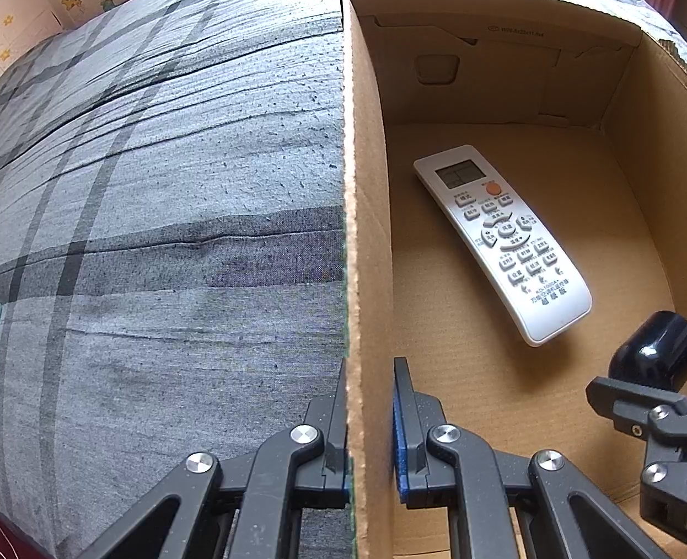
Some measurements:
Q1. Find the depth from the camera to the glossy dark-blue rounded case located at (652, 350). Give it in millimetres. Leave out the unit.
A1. 93

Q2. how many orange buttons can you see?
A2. there's just one orange button.

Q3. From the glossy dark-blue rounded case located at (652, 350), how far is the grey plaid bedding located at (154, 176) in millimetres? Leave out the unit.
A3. 362

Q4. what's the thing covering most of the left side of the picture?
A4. grey plaid fabric

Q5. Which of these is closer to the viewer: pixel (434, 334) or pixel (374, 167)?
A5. pixel (374, 167)

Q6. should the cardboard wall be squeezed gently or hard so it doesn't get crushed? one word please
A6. gently

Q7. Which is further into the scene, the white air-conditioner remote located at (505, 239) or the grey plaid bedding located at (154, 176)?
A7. grey plaid bedding

